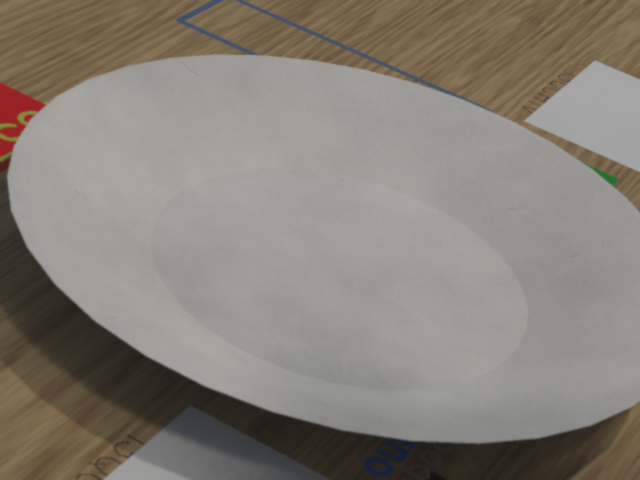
[request] Estimate the camera's range to the spot at (x=328, y=391).
[reply] About 0.429 m.
[request] What depth does the camera see the plate near (x=338, y=246) at?
[reply] About 0.495 m.
[request] The spot at (x=53, y=465) is how far from the camera?
[reply] About 0.397 m.
[request] Next, the distance between the spot at (x=393, y=51) and the plate near (x=338, y=246).
[reply] About 0.145 m.
[request] Let me know the depth of the spot at (x=66, y=107).
[reply] About 0.495 m.
[request] Which is the more faraway one, the spot at (x=393, y=51) or the spot at (x=292, y=114)?
[reply] The spot at (x=393, y=51).
